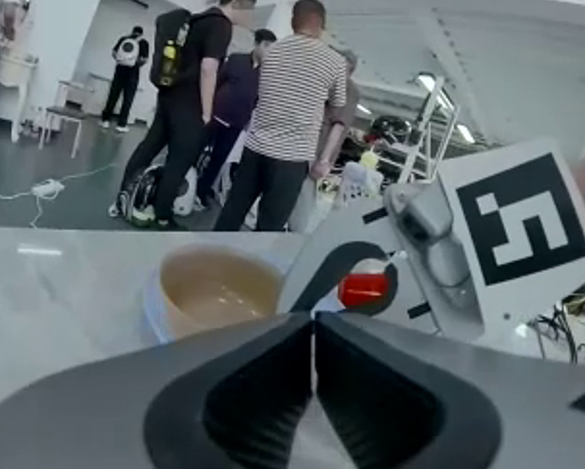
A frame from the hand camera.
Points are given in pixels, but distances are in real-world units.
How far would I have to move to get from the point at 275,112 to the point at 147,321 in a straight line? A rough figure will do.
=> 1.3 meters
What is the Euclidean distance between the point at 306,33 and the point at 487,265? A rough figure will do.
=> 1.6 meters
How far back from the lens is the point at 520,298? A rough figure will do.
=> 0.1 meters
